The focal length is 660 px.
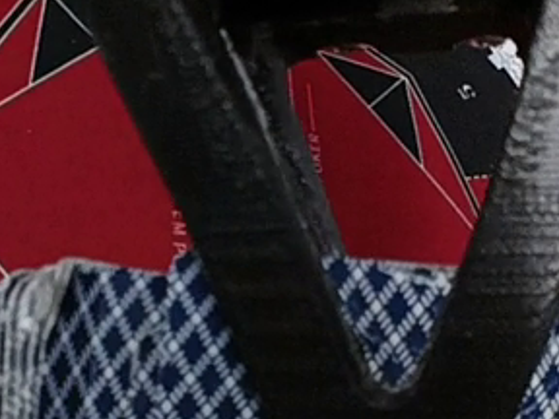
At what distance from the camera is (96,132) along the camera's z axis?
266mm

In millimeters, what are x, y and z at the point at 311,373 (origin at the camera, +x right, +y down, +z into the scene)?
(3, 14, 57)

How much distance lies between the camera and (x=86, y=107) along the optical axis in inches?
10.60

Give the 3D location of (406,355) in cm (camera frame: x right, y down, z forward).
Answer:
(1.2, 1.4, 6.0)

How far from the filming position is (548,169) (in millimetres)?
53

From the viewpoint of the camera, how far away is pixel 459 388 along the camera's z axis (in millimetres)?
55

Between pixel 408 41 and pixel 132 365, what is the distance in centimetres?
5.6

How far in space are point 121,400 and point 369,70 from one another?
324 mm

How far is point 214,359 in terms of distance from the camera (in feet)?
0.196

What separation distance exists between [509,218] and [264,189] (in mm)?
21

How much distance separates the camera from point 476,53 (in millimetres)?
423

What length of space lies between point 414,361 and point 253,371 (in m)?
0.015

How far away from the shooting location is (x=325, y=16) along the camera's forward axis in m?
0.080

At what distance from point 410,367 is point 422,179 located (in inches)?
11.52

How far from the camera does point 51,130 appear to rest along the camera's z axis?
25.7 cm

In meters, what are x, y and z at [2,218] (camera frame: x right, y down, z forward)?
(-0.103, 0.002, 0.232)

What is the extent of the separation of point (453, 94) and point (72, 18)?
0.737 feet

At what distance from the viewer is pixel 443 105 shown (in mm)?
381
